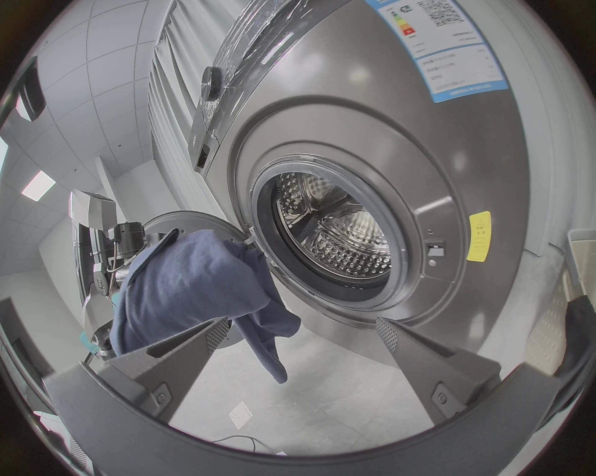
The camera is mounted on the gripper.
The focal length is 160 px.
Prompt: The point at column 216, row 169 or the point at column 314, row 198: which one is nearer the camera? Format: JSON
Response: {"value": "point at column 216, row 169"}

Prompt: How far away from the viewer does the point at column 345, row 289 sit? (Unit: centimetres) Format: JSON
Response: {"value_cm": 36.2}

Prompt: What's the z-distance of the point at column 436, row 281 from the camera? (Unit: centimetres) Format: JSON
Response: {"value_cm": 15.8}

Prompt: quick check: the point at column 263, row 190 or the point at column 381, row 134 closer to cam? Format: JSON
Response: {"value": "point at column 381, row 134"}

